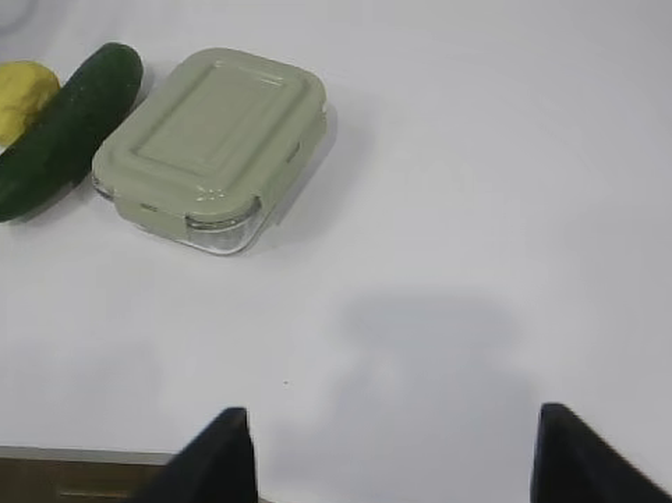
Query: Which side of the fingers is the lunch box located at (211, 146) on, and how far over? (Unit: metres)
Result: About 0.098 metres to the left.
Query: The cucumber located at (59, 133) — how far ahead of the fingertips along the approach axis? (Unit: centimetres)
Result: Something like 34.9 centimetres.
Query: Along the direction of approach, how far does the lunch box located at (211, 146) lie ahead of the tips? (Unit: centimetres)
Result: 30.5 centimetres or so.
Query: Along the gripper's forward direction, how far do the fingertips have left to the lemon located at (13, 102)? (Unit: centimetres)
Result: Approx. 37.4 centimetres.
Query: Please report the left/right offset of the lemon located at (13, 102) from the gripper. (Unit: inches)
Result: It comes to 9.4 inches to the left.
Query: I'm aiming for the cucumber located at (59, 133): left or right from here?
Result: Confirmed: left.
